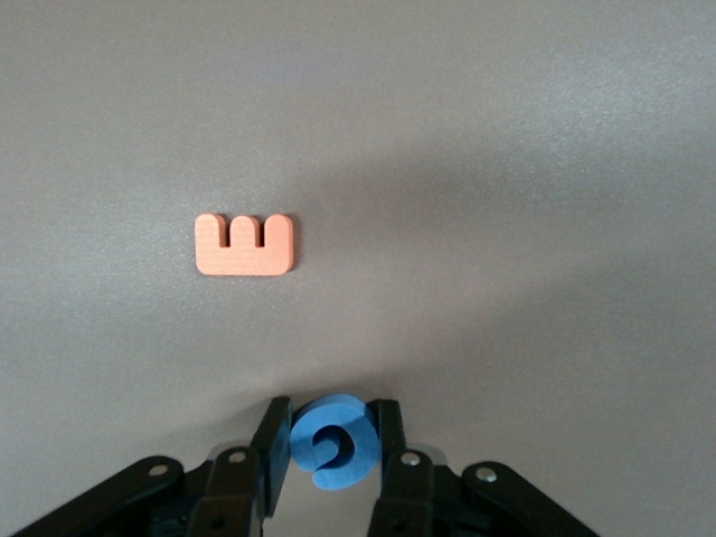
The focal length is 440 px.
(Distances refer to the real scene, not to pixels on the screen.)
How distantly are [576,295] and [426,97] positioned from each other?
0.087m

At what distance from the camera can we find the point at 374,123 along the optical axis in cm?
14.6

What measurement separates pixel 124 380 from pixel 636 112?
0.203m

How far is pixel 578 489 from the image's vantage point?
6.38 inches

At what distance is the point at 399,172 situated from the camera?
0.148m

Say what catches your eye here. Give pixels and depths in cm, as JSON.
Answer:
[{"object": "blue letter", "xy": [332, 444], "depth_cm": 15.0}]

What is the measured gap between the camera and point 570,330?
0.507 feet

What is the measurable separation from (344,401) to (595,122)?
129 millimetres

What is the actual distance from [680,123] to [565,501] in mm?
142

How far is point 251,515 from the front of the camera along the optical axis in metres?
0.088

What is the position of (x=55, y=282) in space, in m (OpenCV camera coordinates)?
(-0.109, 0.003, 0.153)

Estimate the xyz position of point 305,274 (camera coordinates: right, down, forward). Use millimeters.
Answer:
(-19, 0, 153)

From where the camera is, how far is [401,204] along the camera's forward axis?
0.490ft

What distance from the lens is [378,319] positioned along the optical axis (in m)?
0.154

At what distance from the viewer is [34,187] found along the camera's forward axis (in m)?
0.149
